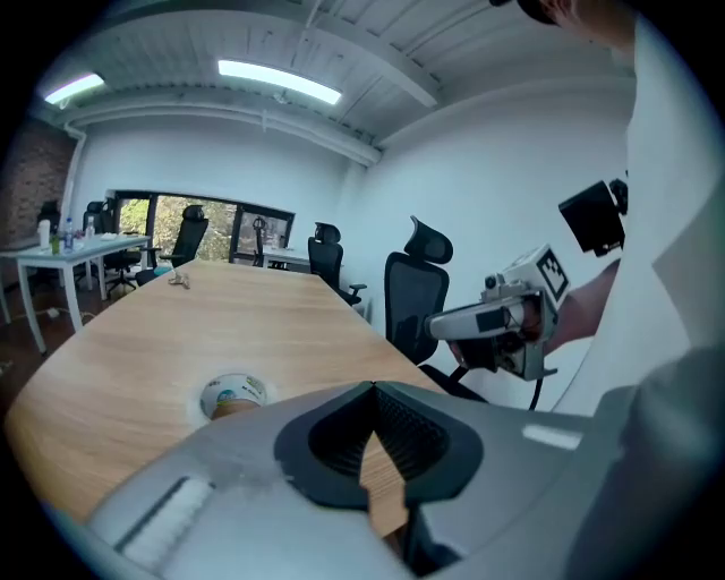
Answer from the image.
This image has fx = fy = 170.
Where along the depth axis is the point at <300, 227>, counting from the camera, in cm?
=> 253.4 centimetres.
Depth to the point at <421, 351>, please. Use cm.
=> 76.2 centimetres.
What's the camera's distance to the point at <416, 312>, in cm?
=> 69.9 centimetres.
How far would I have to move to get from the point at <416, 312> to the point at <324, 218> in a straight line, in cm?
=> 249.5 centimetres.
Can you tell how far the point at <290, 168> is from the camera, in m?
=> 2.149 metres.
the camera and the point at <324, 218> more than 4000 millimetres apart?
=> Nope.
